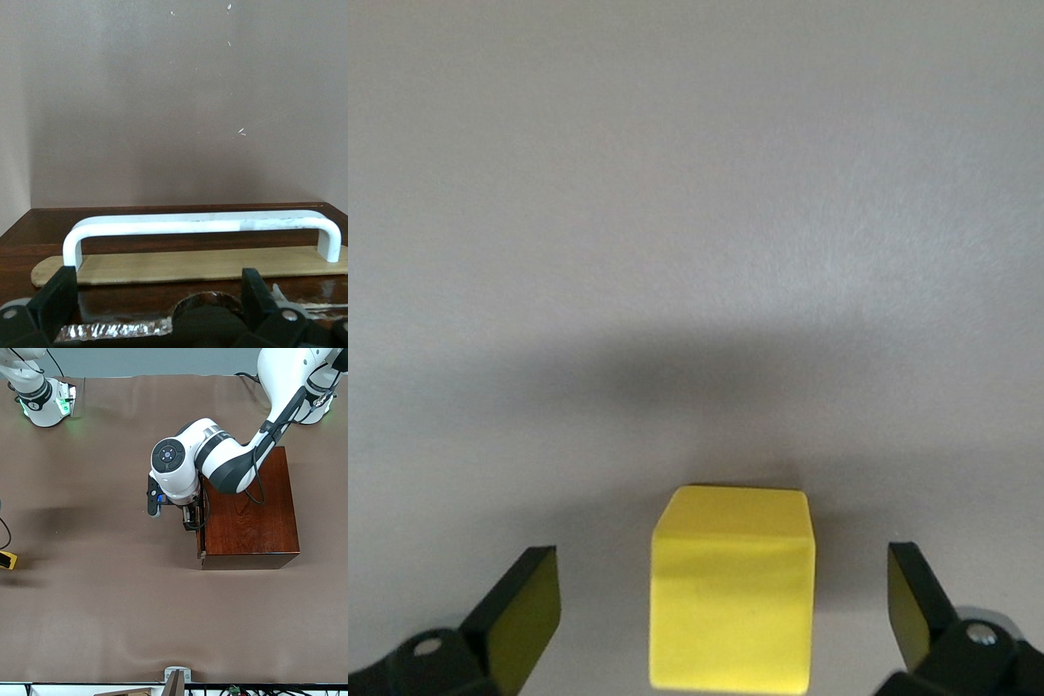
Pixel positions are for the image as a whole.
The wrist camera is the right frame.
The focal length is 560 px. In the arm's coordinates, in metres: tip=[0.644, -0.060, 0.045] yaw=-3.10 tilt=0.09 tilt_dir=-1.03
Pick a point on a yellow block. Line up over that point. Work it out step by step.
Yellow block: at (730, 586)
Where the gripper would land: (723, 554)
Offset right in the image ≈ 0.002 m
Offset up in the image ≈ -0.009 m
Image right, in the arm's axes = (cos(yaw), sin(yaw)) = (cos(-3.10), sin(-3.10)) = (-0.999, -0.042)
Image up, in the arm's axes = (-sin(yaw), cos(yaw)) = (0.042, -0.999)
Move = offset right × image right + offset up × image up = 0.002 × (-0.999, -0.042) + (-0.009) × (0.042, -0.999) = (-0.002, 0.009) m
New position = tip + move = (0.644, -0.060) + (-0.002, 0.009) = (0.642, -0.051) m
Distance to move = √((-0.002)² + 0.009²) = 0.009 m
Lined up before the move (within 0.02 m)? 0.009 < 0.02, so yes
